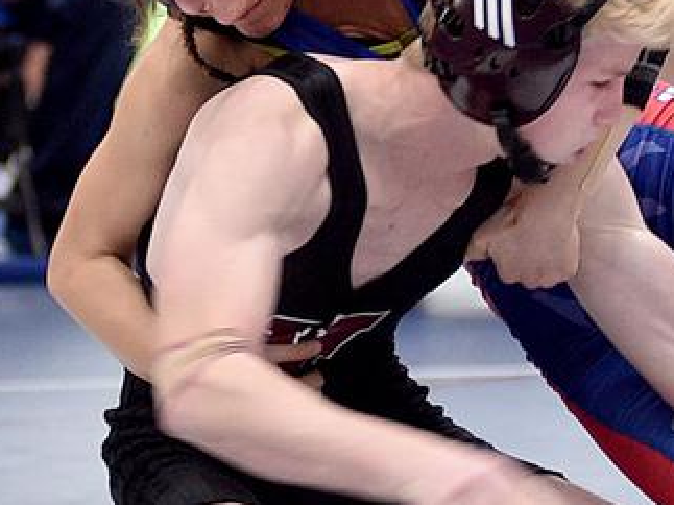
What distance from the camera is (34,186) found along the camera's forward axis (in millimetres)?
16114

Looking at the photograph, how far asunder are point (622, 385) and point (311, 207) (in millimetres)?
720

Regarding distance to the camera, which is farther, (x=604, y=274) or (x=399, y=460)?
(x=604, y=274)

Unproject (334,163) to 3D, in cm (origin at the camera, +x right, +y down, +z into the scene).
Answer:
(0, -8, 625)

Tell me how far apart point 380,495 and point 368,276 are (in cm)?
105

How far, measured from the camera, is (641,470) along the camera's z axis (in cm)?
688

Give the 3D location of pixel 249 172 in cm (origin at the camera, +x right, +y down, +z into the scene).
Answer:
(-8, -7, 609)

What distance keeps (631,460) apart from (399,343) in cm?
565

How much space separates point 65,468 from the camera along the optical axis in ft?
31.7

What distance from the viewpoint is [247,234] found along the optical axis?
6.03m

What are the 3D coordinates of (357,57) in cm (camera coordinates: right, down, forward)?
(2, -20, 675)

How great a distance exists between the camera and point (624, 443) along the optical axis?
22.6 feet

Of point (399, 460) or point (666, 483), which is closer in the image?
point (399, 460)

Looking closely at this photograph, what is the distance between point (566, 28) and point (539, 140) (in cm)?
17

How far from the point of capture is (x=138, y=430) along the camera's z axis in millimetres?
6920

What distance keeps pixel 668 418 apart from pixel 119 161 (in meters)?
0.62

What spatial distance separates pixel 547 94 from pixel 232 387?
1.58ft

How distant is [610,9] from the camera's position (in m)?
6.10

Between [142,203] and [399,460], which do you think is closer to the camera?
[399,460]

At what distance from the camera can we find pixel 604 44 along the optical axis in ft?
20.1

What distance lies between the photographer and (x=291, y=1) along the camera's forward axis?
21.4 feet
